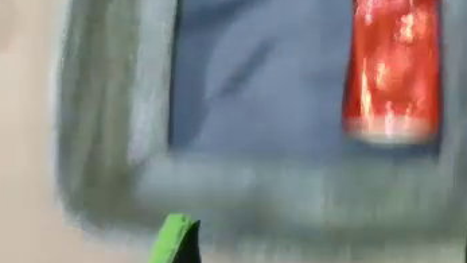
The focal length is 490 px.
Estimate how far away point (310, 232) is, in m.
0.245
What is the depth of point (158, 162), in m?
0.279
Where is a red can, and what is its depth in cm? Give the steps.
Position in the image: (393, 77)
Endpoints: (352, 23), (438, 28)
Span in the image = √((438 − 352)² + (28 − 23)²) = 86 px
Real span ≈ 4.4 cm
Depth = focal length × real span ÷ span in the image = 490 × 4.4 ÷ 86 = 25.1 cm
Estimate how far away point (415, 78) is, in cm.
23.1
